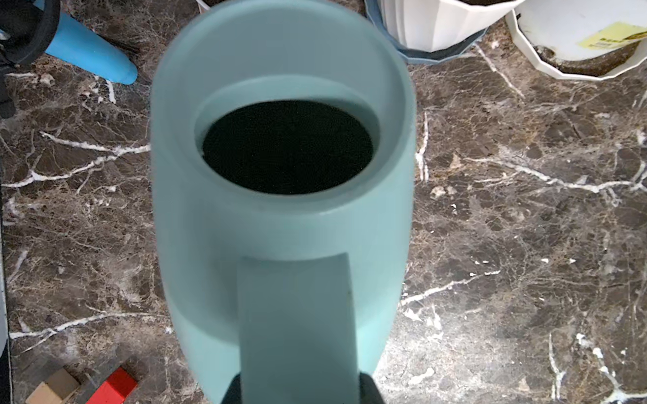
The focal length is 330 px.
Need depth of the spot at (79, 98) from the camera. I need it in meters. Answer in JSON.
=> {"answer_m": 0.352}
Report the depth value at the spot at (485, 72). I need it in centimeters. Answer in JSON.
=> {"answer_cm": 36.3}
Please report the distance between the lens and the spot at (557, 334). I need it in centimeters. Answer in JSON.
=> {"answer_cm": 37.2}
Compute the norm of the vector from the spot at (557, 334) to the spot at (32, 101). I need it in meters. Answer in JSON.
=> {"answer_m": 0.622}
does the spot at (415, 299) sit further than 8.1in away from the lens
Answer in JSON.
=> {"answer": true}
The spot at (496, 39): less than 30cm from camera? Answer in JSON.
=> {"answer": false}
